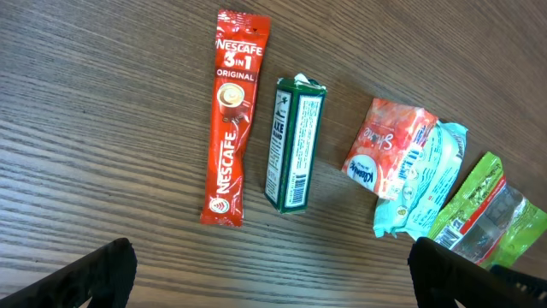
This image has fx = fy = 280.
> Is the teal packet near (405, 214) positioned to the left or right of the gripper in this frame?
Pretty sure it's right.
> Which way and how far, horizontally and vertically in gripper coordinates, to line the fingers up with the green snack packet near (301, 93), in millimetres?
It's 18 millimetres to the right and 28 millimetres up in the gripper's frame.
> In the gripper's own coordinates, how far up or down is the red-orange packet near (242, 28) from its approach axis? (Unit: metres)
The TCP, moving up or down in the gripper's own frame to center on the red-orange packet near (242, 28), needs to go 0.067 metres up.
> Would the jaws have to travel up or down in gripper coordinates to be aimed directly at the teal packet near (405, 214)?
For pointing at the teal packet near (405, 214), the required vertical shift in the gripper's frame is down.
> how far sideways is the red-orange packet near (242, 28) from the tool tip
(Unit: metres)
It's 0.020 metres to the left.
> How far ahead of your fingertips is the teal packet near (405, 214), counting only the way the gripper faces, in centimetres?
The teal packet near (405, 214) is 13.9 centimetres ahead.
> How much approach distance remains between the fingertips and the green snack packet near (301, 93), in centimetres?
10.9 centimetres forward.
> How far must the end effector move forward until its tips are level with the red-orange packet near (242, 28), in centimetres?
That'd be 12.4 centimetres.
